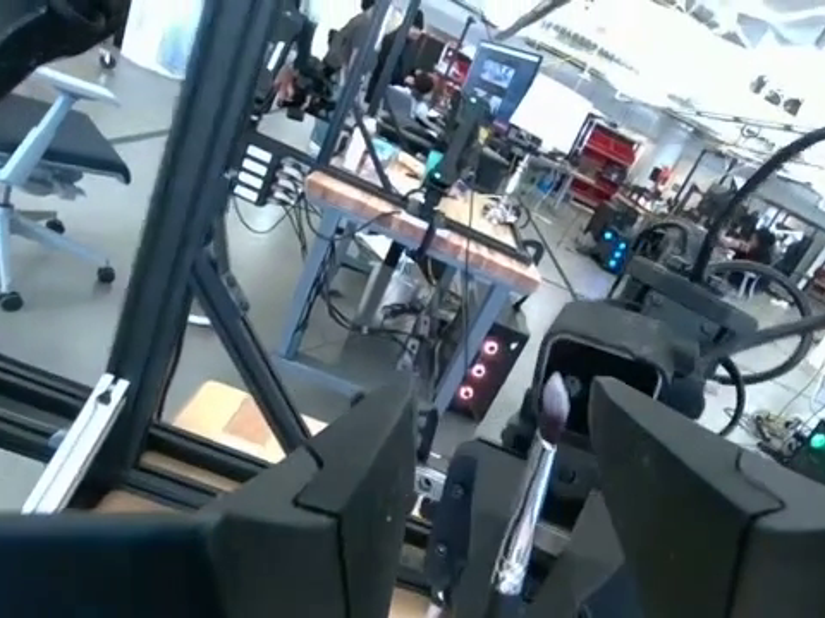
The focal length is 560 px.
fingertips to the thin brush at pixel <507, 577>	7.0 centimetres
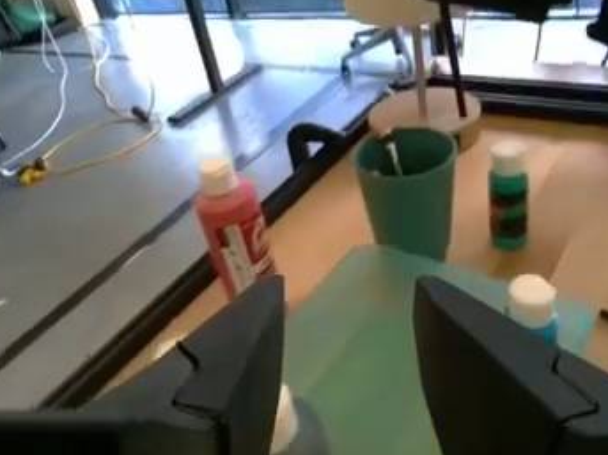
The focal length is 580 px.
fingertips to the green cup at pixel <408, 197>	35.5 centimetres
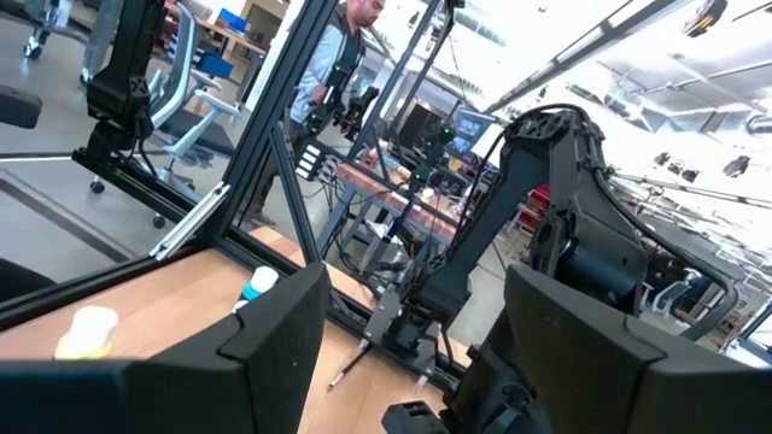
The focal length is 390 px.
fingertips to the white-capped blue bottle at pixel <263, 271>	39.1 centimetres
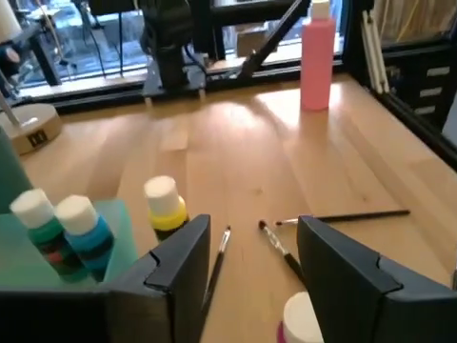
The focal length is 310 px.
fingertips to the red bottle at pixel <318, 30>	41.8 centimetres
